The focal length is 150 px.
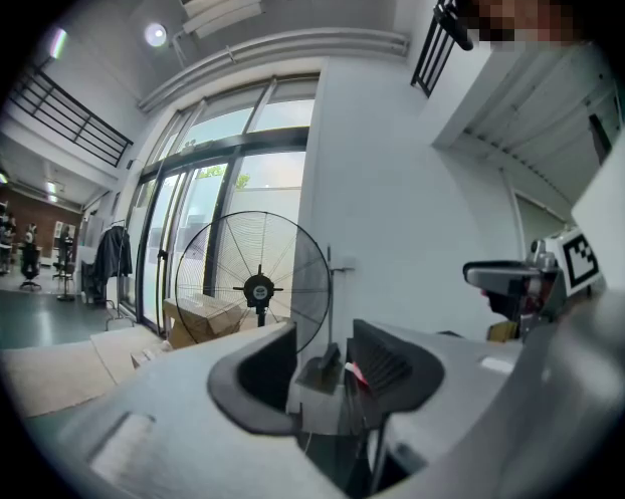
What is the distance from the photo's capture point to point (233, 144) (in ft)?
4.889

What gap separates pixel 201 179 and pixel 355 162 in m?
1.847

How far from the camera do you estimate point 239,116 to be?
1693 millimetres

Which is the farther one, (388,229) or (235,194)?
(235,194)

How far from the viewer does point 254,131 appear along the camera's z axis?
157.3 centimetres

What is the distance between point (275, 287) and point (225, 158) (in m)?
1.762

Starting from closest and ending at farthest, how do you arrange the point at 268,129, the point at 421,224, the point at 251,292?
the point at 251,292
the point at 421,224
the point at 268,129

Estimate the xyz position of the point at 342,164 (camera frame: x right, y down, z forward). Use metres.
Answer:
(0.228, -0.668, 1.073)

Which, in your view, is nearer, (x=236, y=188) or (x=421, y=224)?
(x=421, y=224)

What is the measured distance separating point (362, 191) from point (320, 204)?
32.7 cm

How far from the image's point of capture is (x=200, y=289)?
134.1cm

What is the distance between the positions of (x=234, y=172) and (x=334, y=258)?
1.466 meters

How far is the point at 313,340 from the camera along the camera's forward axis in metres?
0.914

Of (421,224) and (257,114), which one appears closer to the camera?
(421,224)

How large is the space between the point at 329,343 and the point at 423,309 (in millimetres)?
700

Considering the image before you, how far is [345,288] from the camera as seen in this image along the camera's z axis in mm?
968

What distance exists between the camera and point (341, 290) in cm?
97.0

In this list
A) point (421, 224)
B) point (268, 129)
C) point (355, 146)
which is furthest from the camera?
point (268, 129)

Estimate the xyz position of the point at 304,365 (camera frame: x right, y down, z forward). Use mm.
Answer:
(-51, 727, 810)

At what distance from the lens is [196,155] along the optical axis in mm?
1557

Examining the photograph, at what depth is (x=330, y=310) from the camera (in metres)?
0.929

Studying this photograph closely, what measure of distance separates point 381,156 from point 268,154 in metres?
1.216

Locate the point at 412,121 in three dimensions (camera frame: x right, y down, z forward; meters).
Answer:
(0.994, -1.286, 1.064)
